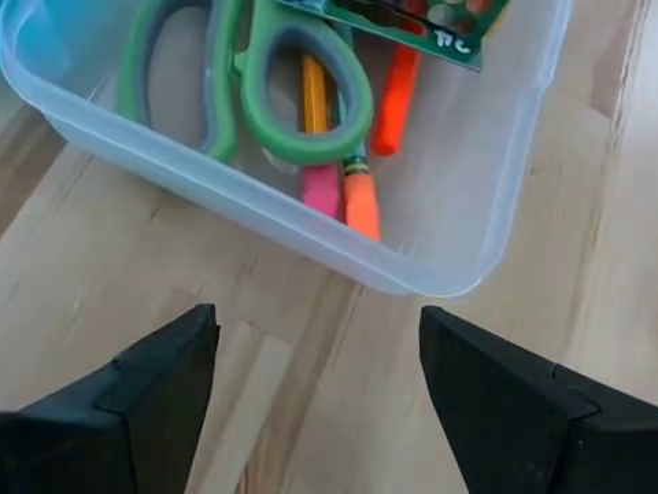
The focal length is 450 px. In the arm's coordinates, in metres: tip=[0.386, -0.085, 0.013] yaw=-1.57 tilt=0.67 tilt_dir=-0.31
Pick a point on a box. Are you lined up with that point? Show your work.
Box: pixel (420, 280)
Where the gripper would land if it went straight down: (299, 338)
Error right in the image ≈ 0.023 m
Error up in the image ≈ 0.011 m
Image right, in the arm's axes = (cos(yaw), sin(yaw)) = (cos(-1.57), sin(-1.57)) = (0.001, -1.000)
Image up, in the arm's axes = (-sin(yaw), cos(yaw)) = (1.000, 0.001)
Move = error right × image right + error up × image up = 0.023 × (0.001, -1.000) + 0.011 × (1.000, 0.001) = (0.011, -0.023) m
Target = tip + move = (0.386, -0.085) + (0.011, -0.023) = (0.397, -0.108) m
Length of the move = √(0.011² + (-0.023)²) = 0.025 m
Lined up (within 0.02 m)? 0.025 ≥ 0.02, so no
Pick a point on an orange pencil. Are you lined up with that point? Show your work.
Orange pencil: pixel (315, 102)
Where the gripper would land if it went straight down: (299, 338)
Error right in the image ≈ 0.003 m
Error up in the image ≈ 0.072 m
Image right, in the arm's axes = (cos(yaw), sin(yaw)) = (cos(-1.57), sin(-1.57)) = (0.001, -1.000)
Image up, in the arm's axes = (-sin(yaw), cos(yaw)) = (1.000, 0.001)
Move = error right × image right + error up × image up = 0.003 × (0.001, -1.000) + 0.072 × (1.000, 0.001) = (0.072, -0.003) m
Target = tip + move = (0.386, -0.085) + (0.072, -0.003) = (0.458, -0.088) m
Length of the move = √(0.072² + (-0.003)²) = 0.072 m
Lined up (within 0.02 m)? 0.072 ≥ 0.02, so no
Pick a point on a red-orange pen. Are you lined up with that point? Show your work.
Red-orange pen: pixel (395, 89)
Where the gripper would land if it went straight down: (299, 338)
Error right in the image ≈ 0.031 m
Error up in the image ≈ 0.082 m
Image right, in the arm's axes = (cos(yaw), sin(yaw)) = (cos(-1.57), sin(-1.57)) = (0.001, -1.000)
Image up, in the arm's axes = (-sin(yaw), cos(yaw)) = (1.000, 0.001)
Move = error right × image right + error up × image up = 0.031 × (0.001, -1.000) + 0.082 × (1.000, 0.001) = (0.082, -0.031) m
Target = tip + move = (0.386, -0.085) + (0.082, -0.031) = (0.468, -0.116) m
Length of the move = √(0.082² + (-0.031)²) = 0.088 m
Lined up (within 0.02 m)? 0.088 ≥ 0.02, so no
